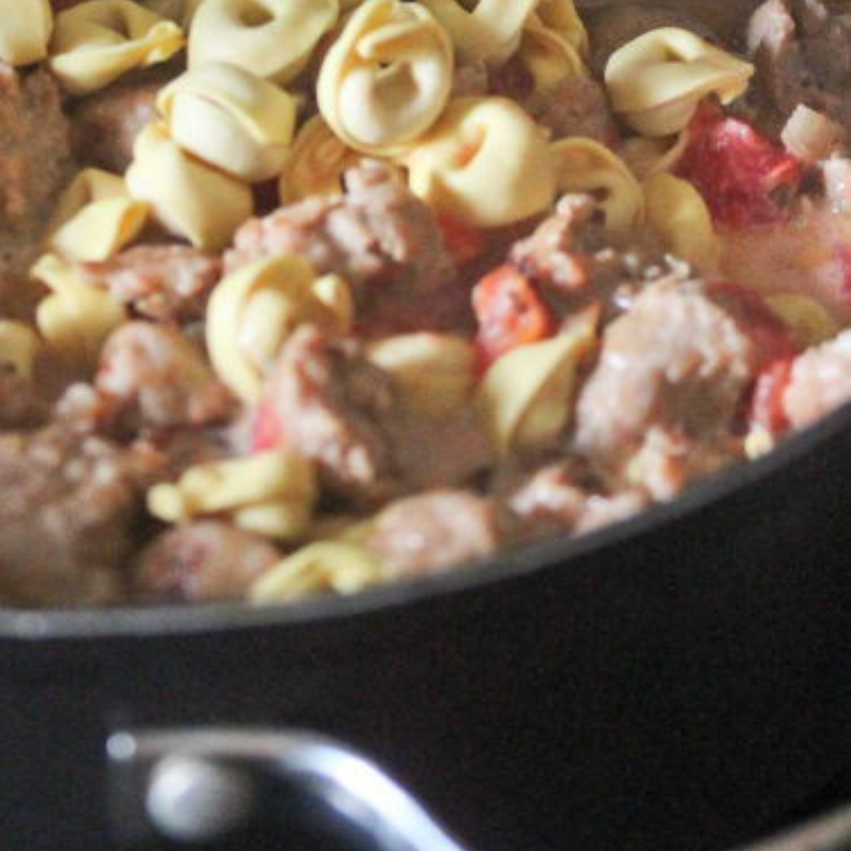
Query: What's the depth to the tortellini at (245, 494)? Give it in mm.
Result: The depth is 620 millimeters.
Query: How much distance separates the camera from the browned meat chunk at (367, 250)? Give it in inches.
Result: The depth is 26 inches.
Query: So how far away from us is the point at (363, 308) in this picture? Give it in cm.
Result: Looks like 67 centimeters.
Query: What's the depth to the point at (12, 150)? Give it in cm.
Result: The point at (12, 150) sits about 69 centimeters away.
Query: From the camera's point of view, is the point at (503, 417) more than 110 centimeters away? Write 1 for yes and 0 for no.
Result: 0
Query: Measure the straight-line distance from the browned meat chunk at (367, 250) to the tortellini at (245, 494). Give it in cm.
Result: It comes to 6 centimeters.
